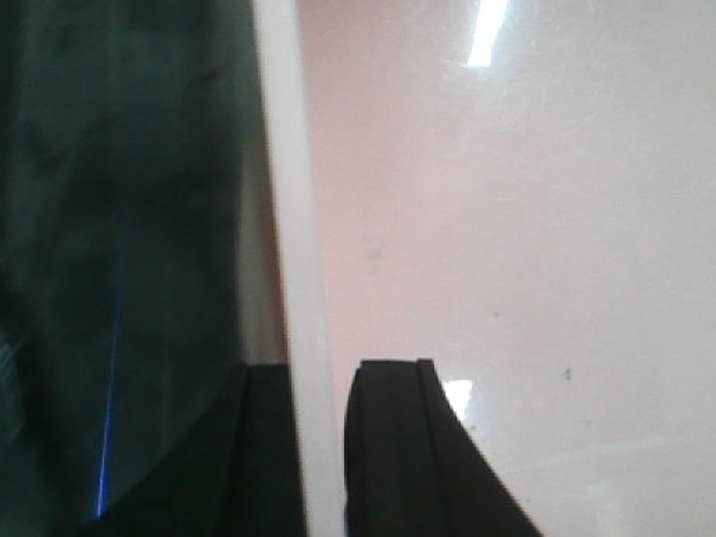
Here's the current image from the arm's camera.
Q1. how far is the point at (77, 0) from the point at (151, 439) in real life
Use metres. Roughly is fine. Format: JSON
A1. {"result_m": 0.18}

Q2. which is nearer, the point at (265, 389) or the point at (644, 476)
Format: JSON
A2. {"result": "point at (265, 389)"}

Q3. The point at (111, 247) and the point at (151, 439): which one is nearer to the camera? Format: JSON
A3. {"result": "point at (111, 247)"}

Q4. Does the point at (561, 232) or the point at (77, 0) sit farther from the camera? Format: JSON
A4. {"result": "point at (77, 0)"}

Q5. distance from camera to the point at (423, 192), in metres? Roughly is fine. Format: JSON
A5. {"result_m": 0.21}

Q6. I need the actual distance from the point at (561, 232) to the point at (265, 389), not the on-screen one. Use metres. Roughly is fine. Format: JSON
A6. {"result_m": 0.13}

Q7. Please estimate how far the point at (111, 247) lies from the point at (423, 192). Use metres. Roughly is fine. Format: JSON
A7. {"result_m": 0.11}

